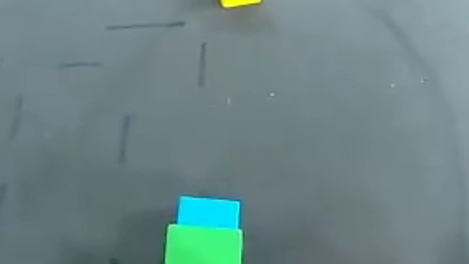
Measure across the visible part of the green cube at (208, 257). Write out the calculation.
True size ~ 2.9 cm
Opposite edges: (165, 257), (240, 257)
Apparent size = 240 - 165 = 75 px
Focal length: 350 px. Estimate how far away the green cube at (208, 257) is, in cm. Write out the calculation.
Distance = focal length * true size / apparent size = 350 * 2.9 / 75 = 13.5 cm
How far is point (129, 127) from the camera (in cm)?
21.6
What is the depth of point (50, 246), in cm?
19.8
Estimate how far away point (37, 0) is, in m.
0.26
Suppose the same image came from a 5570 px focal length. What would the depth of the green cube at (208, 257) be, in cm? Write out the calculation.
Distance = focal length * true size / apparent size = 5570 * 2.9 / 75 = 215.4 cm
